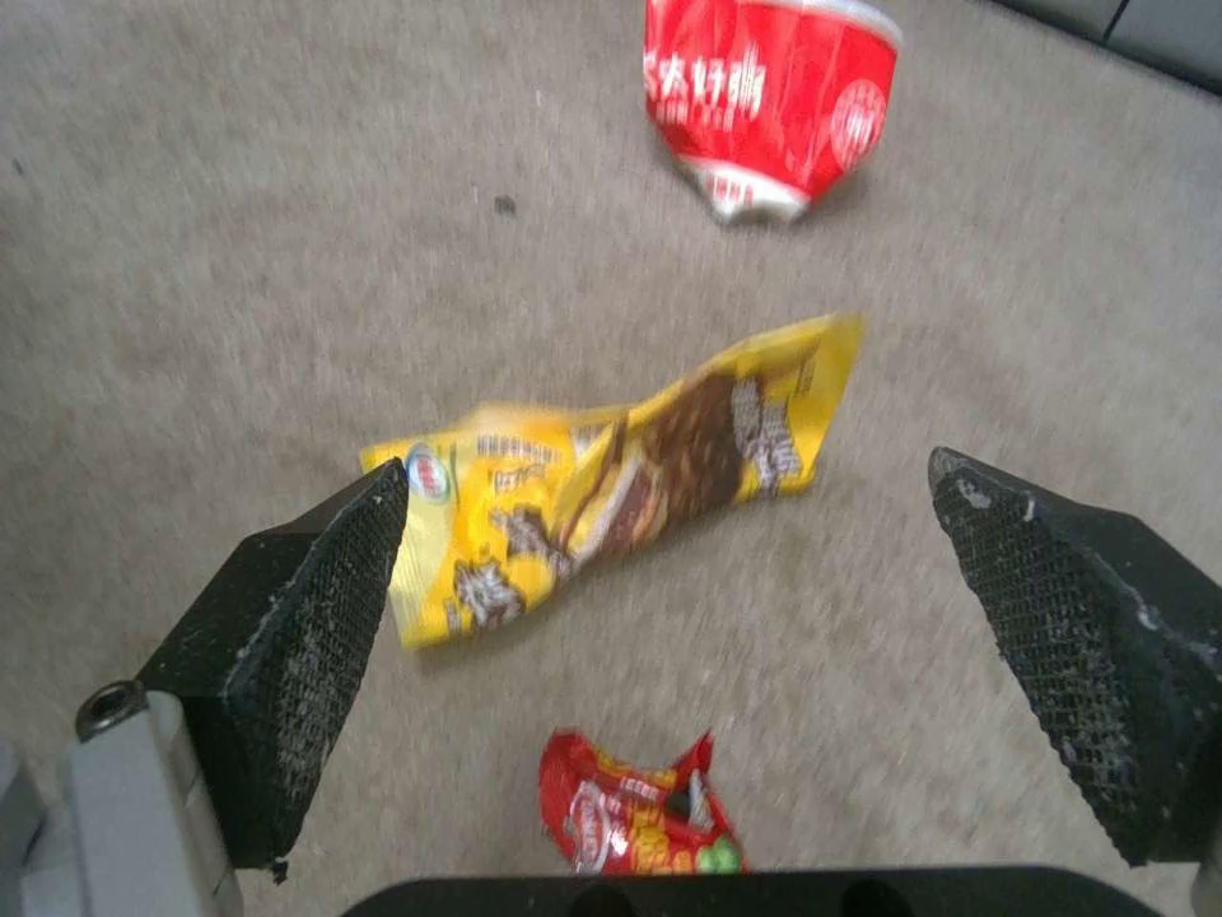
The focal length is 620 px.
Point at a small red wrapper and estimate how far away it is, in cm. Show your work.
Pixel: (632, 808)
Endpoints: (539, 803), (721, 803)
Size in the image = 721 - 539 = 182 px
Actual size ~ 5.7 cm
Distance = focal length * actual size / size in the image = 620 * 5.7 / 182 = 19.4 cm
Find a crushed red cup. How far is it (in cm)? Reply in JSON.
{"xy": [765, 94], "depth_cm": 36.6}
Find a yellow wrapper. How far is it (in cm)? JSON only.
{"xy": [612, 476], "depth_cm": 23.7}
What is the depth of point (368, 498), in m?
0.106
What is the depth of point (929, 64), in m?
0.551
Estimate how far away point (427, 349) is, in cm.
28.2
